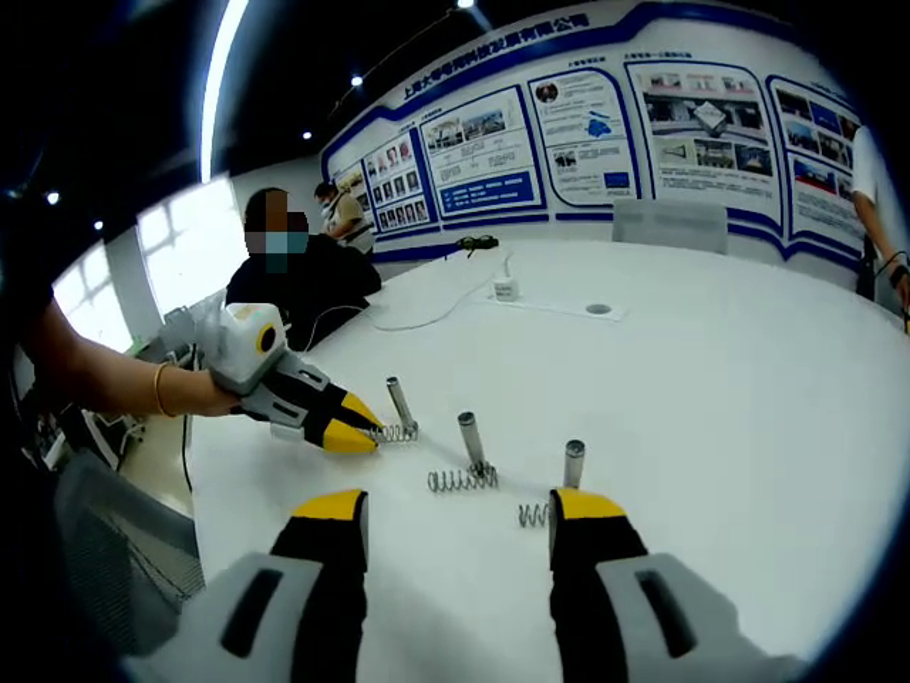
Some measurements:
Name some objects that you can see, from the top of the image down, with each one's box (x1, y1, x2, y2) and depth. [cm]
1. gray chair: [613, 199, 728, 253], 71.2 cm
2. white power adapter: [493, 256, 519, 302], 51.5 cm
3. metal rod: [387, 377, 417, 431], 25.8 cm
4. metal rod: [458, 411, 486, 470], 20.0 cm
5. metal spring: [368, 424, 418, 444], 28.3 cm
6. metal rod: [563, 440, 586, 488], 15.2 cm
7. metal spring: [427, 464, 498, 492], 21.4 cm
8. metal spring: [518, 504, 549, 528], 17.5 cm

